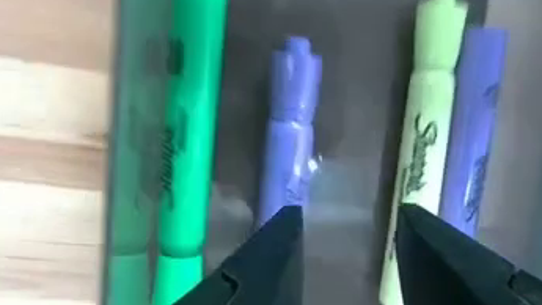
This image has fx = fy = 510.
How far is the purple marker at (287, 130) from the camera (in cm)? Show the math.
Physical size ≈ 1.7 cm
Opposite edges: (268, 129), (313, 133)
Size in the image = √((313 - 268)² + (133 - 129)²) = 45 px
Distance from the camera = focal length · physical size / size in the image = 510 · 1.7 / 45 = 19.3 cm
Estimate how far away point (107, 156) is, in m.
0.188
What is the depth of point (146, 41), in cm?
18.3
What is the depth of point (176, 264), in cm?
18.2
